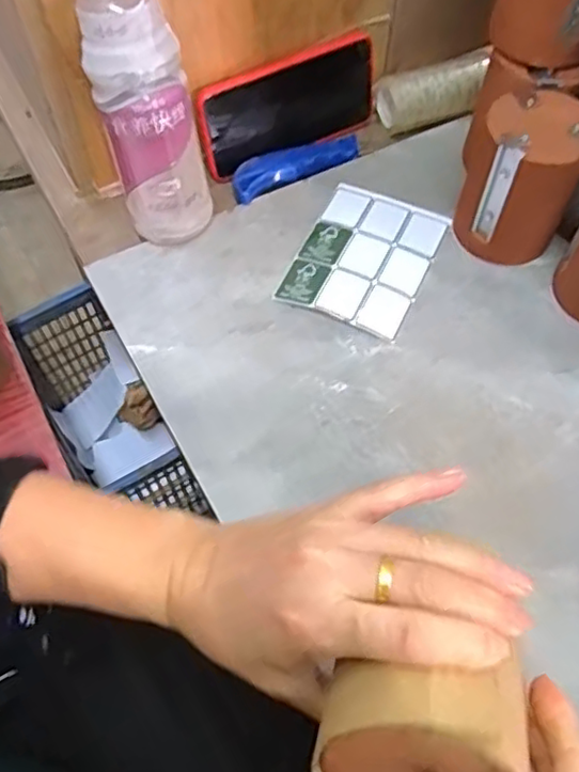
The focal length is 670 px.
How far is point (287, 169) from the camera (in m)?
0.574
